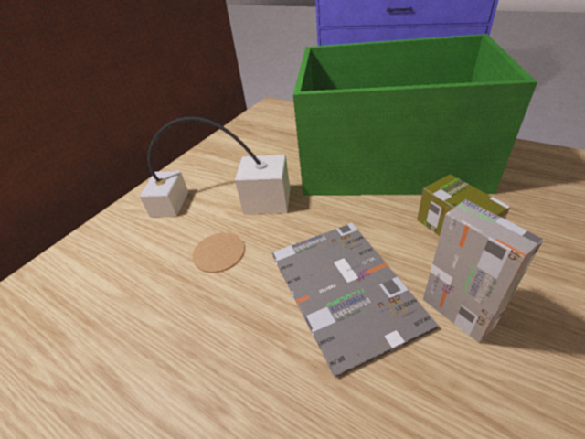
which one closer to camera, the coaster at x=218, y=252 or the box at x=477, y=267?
box
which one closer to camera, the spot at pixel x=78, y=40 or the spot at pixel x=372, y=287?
spot at pixel x=372, y=287
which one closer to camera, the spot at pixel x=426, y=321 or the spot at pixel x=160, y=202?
spot at pixel x=426, y=321
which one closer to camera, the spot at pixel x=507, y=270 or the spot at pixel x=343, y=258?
spot at pixel x=507, y=270
